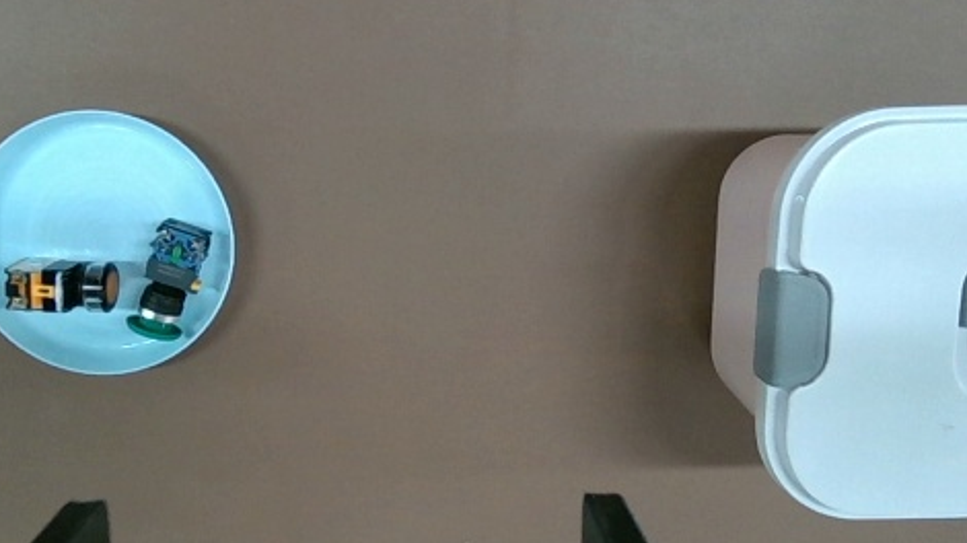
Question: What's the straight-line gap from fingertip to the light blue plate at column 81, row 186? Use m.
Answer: 0.445 m.

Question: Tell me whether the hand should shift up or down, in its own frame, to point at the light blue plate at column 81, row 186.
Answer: Up.

